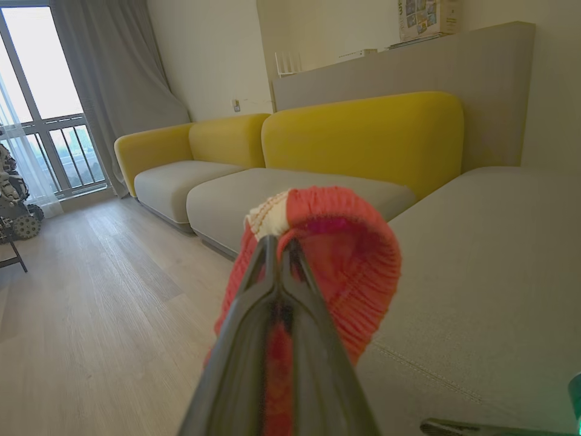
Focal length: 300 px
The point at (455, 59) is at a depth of 122 cm.
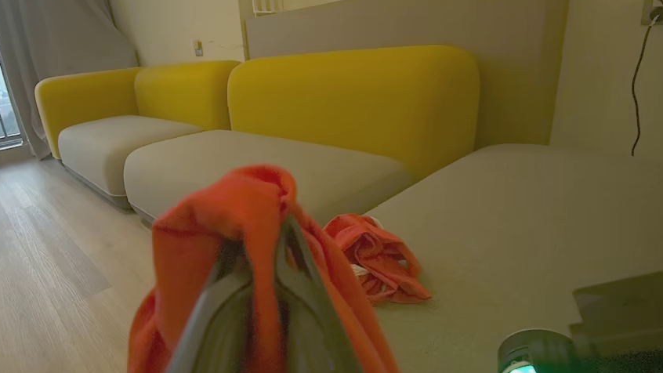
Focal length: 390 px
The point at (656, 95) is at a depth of 123 cm.
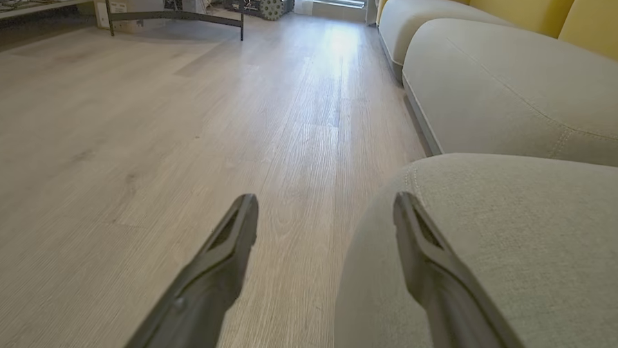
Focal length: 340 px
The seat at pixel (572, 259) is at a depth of 21 cm.
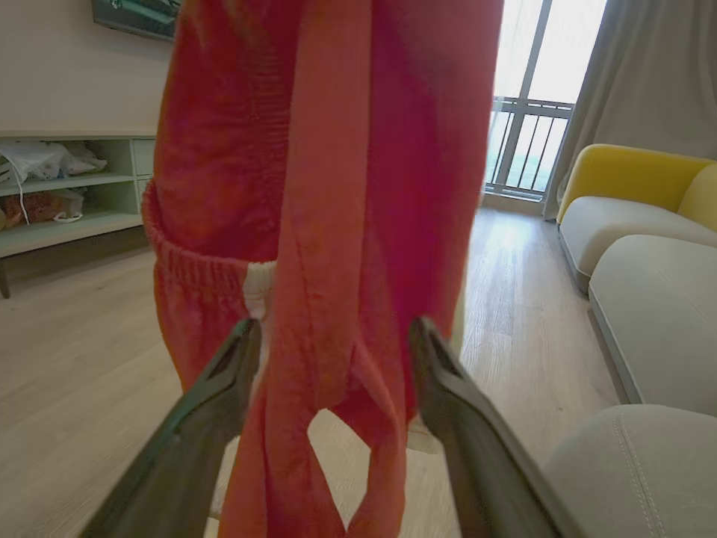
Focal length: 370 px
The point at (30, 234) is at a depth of 120 cm.
